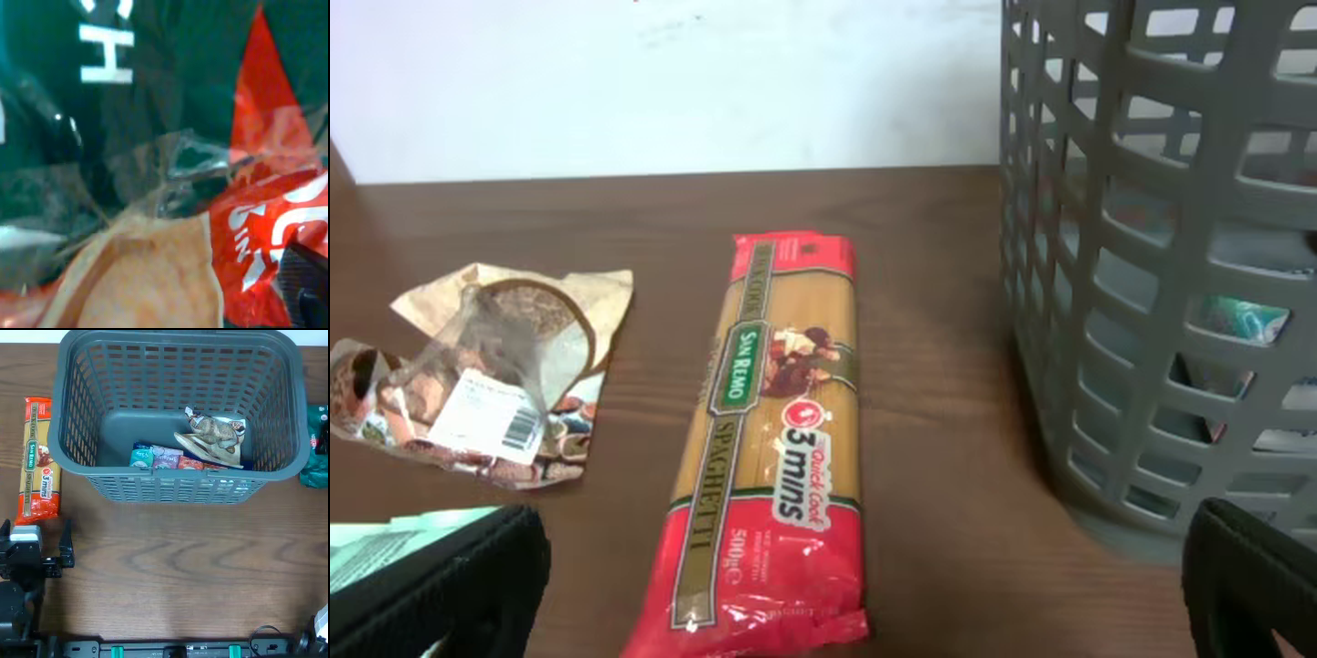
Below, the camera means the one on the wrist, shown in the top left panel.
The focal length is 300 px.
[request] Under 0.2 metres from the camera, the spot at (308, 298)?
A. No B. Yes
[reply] B.
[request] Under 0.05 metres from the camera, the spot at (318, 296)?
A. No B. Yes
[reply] A.
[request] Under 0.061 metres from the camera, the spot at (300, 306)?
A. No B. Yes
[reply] A.
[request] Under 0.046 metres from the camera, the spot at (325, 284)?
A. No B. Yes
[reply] A.
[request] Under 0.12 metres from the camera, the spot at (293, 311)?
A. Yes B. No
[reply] A.
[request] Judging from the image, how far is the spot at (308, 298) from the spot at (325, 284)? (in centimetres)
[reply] 1.4 centimetres
